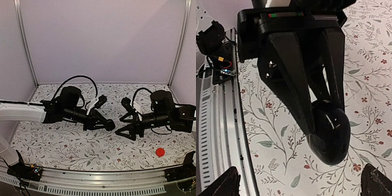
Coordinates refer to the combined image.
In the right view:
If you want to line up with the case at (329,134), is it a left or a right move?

Right

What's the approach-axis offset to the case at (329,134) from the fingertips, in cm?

Around 3cm

